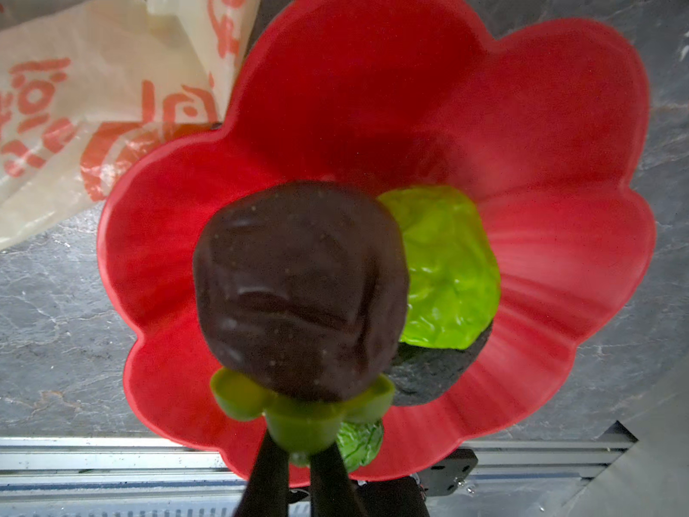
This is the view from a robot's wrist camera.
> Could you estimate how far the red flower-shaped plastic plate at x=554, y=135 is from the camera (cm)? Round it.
About 14 cm.
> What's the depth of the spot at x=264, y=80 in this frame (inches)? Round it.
It's 3 in away.
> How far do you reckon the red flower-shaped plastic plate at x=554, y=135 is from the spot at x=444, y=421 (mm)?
Around 174 mm, point to point.
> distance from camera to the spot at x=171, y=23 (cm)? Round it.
The spot at x=171, y=23 sits about 9 cm away.
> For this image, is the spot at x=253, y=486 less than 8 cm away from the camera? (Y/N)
Y
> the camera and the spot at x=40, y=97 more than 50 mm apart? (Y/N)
Y
